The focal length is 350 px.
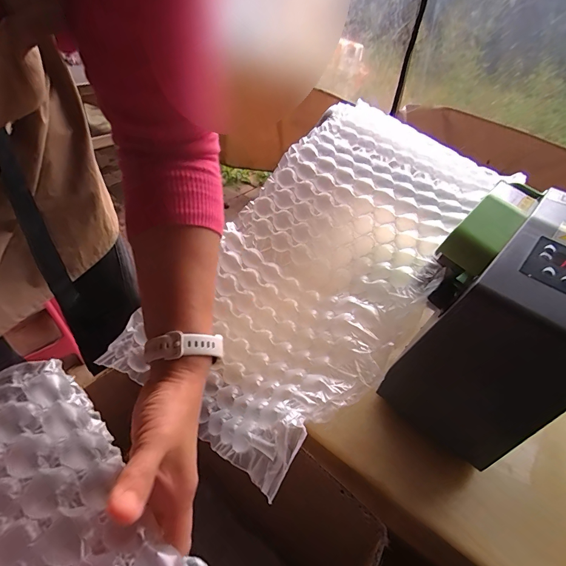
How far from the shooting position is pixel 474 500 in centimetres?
43.1

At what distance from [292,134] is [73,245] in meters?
1.369

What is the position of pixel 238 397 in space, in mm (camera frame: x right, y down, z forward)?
(-55, 141, 423)

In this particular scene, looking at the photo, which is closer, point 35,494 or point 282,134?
point 35,494

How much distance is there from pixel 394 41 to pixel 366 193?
924mm

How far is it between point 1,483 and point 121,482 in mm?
129

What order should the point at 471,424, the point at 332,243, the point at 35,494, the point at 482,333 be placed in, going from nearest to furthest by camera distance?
the point at 35,494
the point at 482,333
the point at 471,424
the point at 332,243

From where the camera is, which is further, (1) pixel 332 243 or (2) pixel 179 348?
(1) pixel 332 243

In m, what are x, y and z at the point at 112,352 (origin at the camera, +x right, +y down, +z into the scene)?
(-0.211, 0.087, 0.430)

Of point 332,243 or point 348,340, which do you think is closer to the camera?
point 348,340

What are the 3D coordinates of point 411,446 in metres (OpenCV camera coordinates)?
(0.179, 0.229, 0.471)

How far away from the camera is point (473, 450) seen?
42.1 centimetres

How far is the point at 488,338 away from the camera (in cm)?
35.7

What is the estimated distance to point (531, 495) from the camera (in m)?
0.448

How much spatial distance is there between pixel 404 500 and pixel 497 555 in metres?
0.114

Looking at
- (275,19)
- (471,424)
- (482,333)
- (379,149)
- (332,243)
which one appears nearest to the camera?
(482,333)

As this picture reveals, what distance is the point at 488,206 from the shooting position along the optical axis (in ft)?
1.367

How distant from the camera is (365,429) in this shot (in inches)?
18.94

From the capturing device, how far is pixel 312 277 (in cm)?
52.0

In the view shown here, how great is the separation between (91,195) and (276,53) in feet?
5.235

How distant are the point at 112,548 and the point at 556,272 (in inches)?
17.61

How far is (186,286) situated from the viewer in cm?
27.6

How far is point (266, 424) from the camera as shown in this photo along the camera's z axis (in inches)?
13.17
